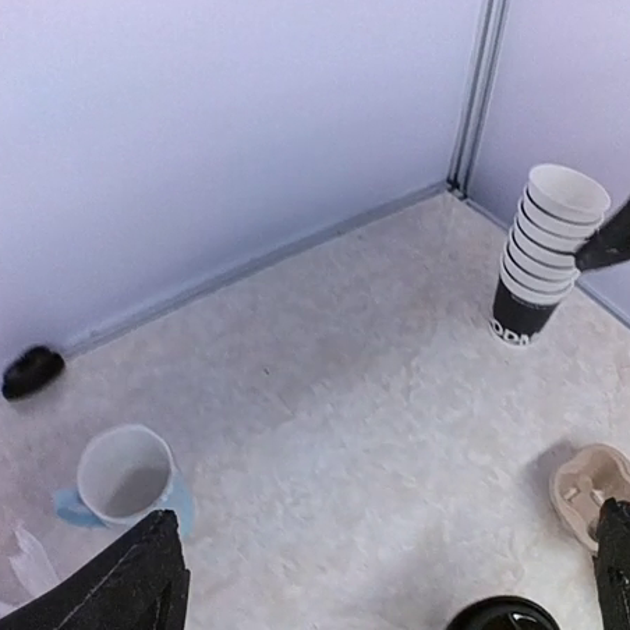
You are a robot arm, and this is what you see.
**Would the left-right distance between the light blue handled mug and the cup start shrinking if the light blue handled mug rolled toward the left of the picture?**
no

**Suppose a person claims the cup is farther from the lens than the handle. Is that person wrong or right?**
right

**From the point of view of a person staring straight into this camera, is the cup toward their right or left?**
left

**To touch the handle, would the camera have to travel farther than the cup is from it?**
no

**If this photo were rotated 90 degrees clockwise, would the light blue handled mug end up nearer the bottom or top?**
top

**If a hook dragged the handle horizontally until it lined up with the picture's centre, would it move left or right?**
right

